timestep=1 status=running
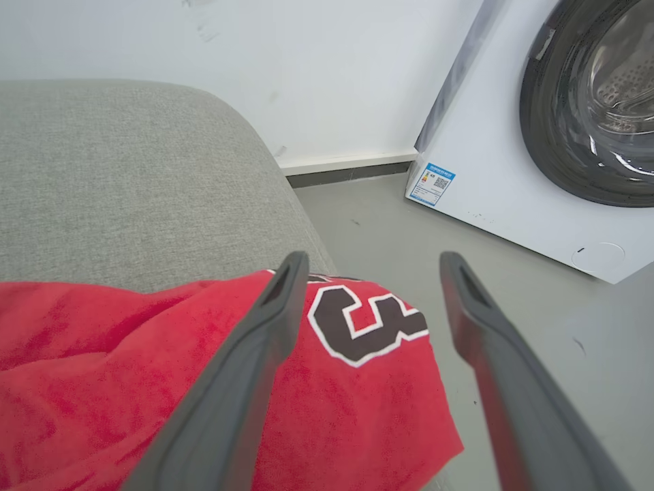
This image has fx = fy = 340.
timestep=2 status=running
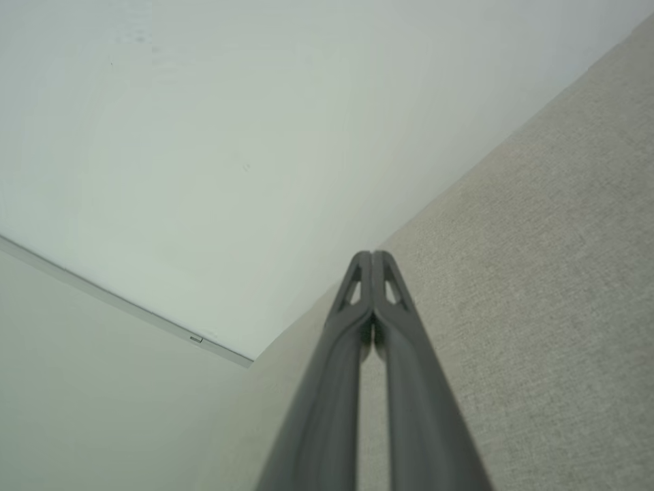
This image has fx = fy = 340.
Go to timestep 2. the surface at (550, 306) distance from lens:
20 cm
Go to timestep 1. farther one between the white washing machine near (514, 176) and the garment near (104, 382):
The white washing machine
